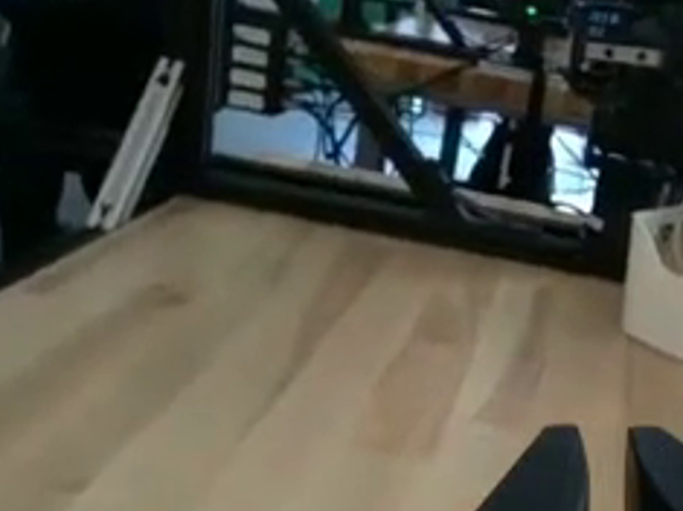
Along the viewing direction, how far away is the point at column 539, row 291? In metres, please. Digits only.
0.684
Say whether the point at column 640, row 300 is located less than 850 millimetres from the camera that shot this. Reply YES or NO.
YES
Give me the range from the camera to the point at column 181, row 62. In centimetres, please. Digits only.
78.6
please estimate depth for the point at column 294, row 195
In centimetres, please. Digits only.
78.7
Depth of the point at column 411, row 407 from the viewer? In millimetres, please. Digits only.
508
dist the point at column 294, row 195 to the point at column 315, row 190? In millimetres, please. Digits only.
20
